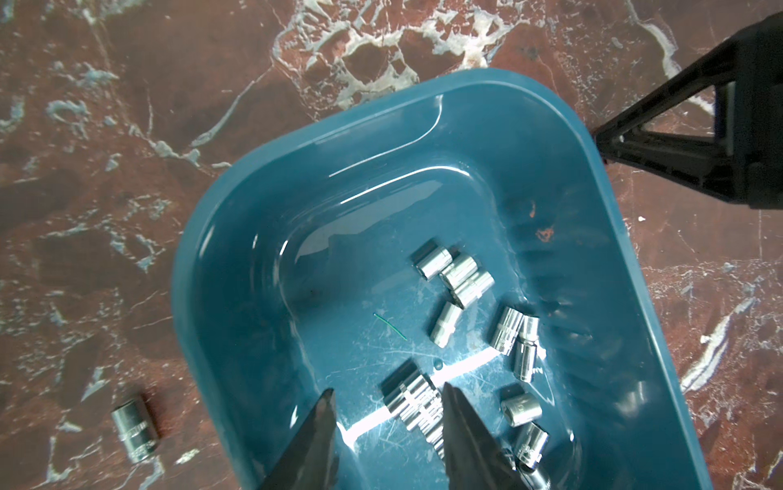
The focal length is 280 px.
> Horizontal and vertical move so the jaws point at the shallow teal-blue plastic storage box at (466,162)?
right by 4.5 cm; up by 5.5 cm
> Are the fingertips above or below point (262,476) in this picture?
above
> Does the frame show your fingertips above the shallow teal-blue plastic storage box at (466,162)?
no
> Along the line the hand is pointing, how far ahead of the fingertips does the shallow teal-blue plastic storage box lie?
approx. 10.5 cm
